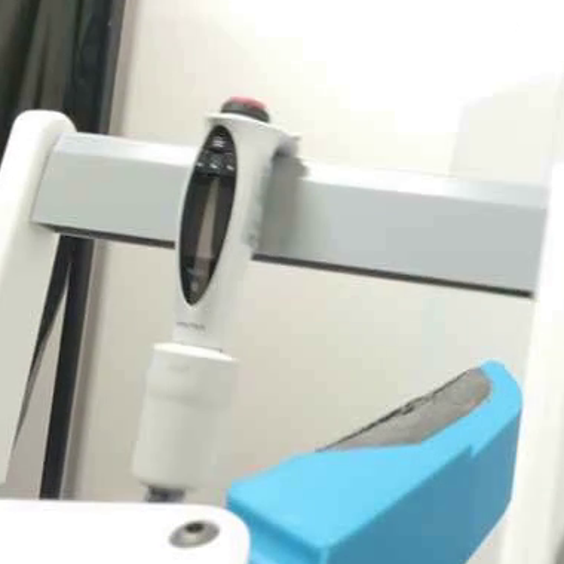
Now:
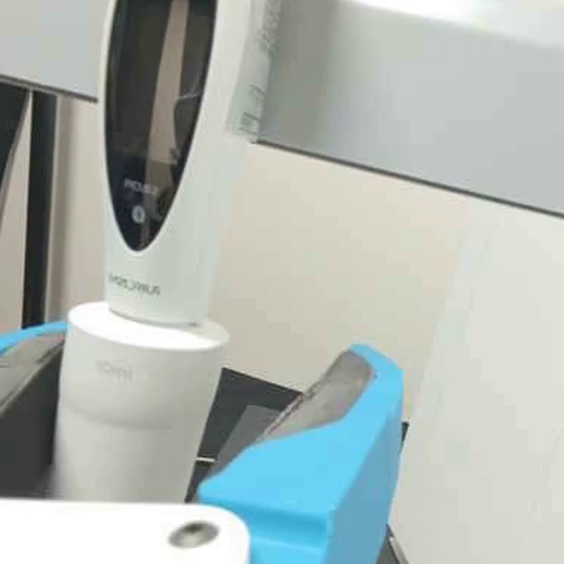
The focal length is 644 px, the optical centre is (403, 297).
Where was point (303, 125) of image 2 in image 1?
[283, 244]
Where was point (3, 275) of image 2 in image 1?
[25, 457]
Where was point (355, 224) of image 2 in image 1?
[347, 380]
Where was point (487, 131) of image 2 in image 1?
[382, 238]
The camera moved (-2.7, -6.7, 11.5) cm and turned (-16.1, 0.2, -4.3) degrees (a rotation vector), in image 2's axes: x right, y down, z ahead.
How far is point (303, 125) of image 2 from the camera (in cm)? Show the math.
Match in image 1: (283, 244)
Lens distortion: small
Without the rotation = (283, 244) rotated by (16.1, -0.2, 4.3) degrees = (284, 42)
Shift in y = 42 − 125 = -83 px
Pixels from centre = 42 − 297 = -255 px
Depth = (focal length × move down − pixels from centre × move ahead) / shift = (644 × (-6.7) − (-255) × 11.5) / (-83) = (-4314.8 − (-2932.5)) / (-83) = -1382.3 / (-83) = 16.7 cm
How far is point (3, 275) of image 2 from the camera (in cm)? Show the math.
Match in image 1: (25, 457)
Lens distortion: too large to triangulate
Depth by eye ≈ 116.0 cm
